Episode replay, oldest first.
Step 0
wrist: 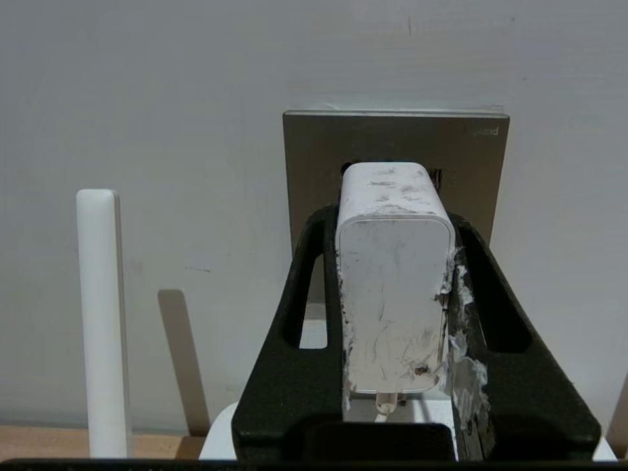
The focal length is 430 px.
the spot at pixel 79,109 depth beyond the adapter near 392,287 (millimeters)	101
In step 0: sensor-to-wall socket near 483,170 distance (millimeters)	180
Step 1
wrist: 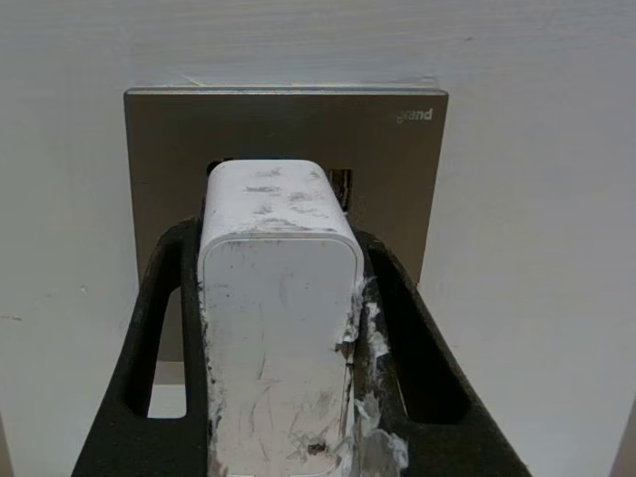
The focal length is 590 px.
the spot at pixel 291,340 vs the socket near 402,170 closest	spot at pixel 291,340
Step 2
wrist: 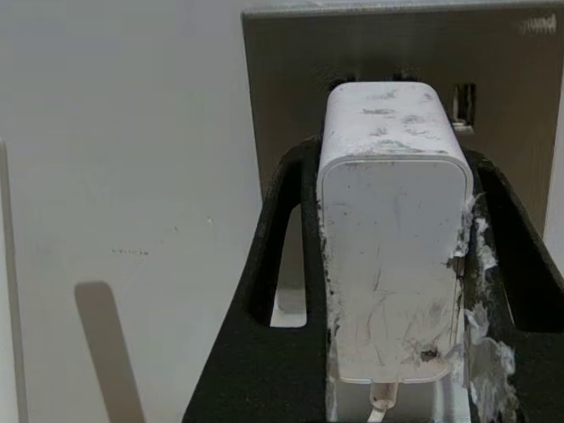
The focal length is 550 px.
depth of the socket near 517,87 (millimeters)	156
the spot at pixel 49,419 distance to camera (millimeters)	251
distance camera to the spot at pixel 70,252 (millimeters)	218
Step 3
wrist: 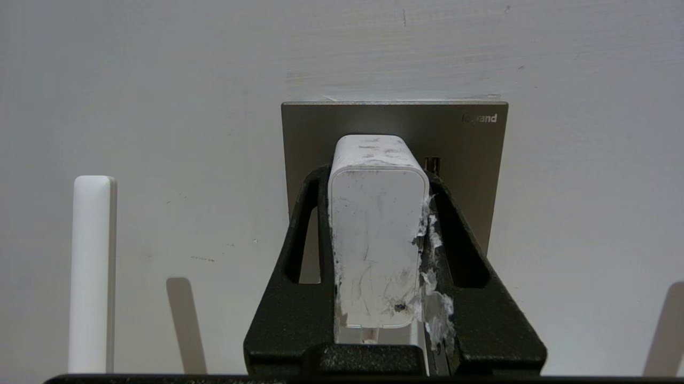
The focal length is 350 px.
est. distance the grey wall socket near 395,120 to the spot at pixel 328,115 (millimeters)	29
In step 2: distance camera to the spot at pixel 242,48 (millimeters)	178
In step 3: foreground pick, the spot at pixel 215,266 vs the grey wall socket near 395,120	grey wall socket near 395,120
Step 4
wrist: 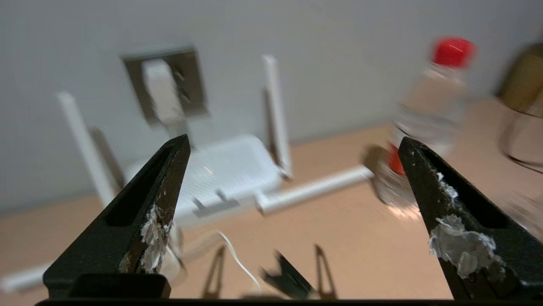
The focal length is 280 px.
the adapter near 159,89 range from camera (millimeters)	324
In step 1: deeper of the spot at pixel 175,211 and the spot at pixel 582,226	spot at pixel 582,226
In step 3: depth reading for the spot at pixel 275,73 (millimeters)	159
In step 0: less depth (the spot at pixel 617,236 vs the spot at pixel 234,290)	spot at pixel 617,236
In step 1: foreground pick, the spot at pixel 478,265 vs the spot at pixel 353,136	spot at pixel 353,136
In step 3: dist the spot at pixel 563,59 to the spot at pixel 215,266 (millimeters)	195
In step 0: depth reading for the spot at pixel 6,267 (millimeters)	251
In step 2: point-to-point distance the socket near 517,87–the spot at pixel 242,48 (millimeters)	86
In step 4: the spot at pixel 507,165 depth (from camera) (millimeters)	397
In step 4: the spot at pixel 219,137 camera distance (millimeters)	419
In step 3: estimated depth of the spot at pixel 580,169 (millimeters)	155
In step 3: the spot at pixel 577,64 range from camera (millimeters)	142
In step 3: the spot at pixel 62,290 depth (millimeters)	217
